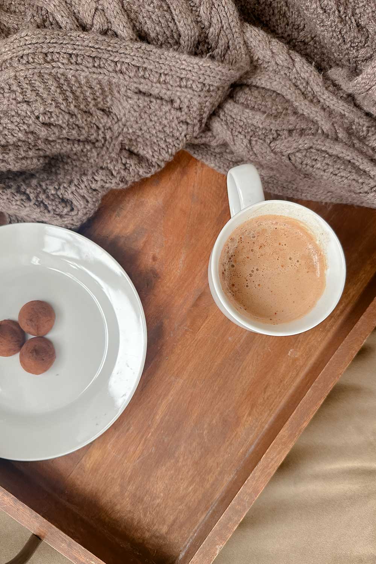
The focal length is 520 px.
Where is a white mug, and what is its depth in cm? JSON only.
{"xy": [258, 206], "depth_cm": 33.6}
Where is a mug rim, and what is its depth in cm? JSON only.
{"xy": [225, 297], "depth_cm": 33.9}
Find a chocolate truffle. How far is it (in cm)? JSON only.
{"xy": [37, 318], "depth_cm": 36.9}
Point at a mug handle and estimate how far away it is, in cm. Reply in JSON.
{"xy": [243, 188], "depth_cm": 33.3}
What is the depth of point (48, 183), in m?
0.365
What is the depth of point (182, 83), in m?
0.338
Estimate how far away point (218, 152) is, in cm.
38.2
